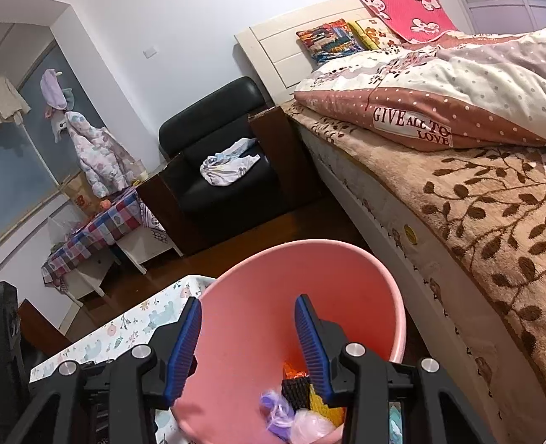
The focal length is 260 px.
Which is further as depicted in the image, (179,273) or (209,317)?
(179,273)

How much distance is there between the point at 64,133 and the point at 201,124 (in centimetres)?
119.8

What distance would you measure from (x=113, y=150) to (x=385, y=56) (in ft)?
6.248

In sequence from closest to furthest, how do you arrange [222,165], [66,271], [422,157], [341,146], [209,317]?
1. [209,317]
2. [422,157]
3. [341,146]
4. [222,165]
5. [66,271]

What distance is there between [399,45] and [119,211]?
2.082 meters

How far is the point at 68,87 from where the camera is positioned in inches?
57.27

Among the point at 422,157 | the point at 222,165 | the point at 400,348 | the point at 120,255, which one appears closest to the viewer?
the point at 400,348

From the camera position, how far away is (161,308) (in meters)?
0.351

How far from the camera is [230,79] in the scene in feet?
5.523

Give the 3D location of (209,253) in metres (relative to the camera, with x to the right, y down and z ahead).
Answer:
(-0.369, 0.183, 1.465)

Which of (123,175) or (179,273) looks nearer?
(179,273)

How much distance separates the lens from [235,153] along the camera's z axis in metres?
1.449

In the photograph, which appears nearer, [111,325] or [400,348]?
[400,348]

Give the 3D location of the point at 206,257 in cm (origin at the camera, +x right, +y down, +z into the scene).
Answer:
(-38.2, 20.3, 144.7)

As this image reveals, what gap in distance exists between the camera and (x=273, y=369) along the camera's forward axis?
334mm

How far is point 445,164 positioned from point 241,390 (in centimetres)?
40.6

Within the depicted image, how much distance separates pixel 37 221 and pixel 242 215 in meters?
1.910

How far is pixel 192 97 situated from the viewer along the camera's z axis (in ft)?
5.638

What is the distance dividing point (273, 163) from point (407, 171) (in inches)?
38.15

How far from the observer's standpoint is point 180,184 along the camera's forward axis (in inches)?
56.74

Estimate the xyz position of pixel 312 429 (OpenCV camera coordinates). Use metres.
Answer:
(0.054, 0.248, 0.235)

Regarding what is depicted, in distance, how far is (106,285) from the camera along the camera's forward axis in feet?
6.082

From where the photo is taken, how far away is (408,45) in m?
1.196
